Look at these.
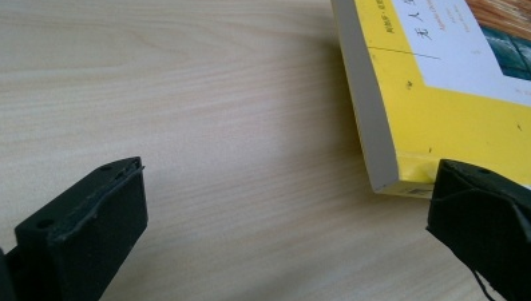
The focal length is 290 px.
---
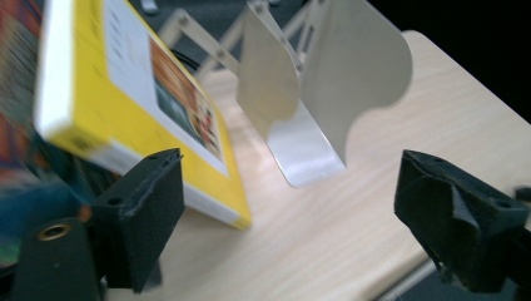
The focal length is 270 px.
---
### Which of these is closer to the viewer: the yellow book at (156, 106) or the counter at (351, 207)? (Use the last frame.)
The yellow book.

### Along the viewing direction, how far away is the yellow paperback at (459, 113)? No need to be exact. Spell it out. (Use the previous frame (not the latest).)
Four inches.

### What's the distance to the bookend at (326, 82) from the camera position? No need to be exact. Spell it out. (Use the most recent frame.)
Thirteen inches.

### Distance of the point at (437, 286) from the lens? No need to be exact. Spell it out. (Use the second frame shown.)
Eleven inches.

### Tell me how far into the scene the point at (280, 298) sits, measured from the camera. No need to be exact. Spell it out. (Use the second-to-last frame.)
Four inches.

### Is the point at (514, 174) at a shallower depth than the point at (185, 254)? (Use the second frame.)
No.

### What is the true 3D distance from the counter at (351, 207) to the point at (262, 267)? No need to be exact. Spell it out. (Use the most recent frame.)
Five inches.

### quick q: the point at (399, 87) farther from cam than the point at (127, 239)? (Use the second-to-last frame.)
Yes.

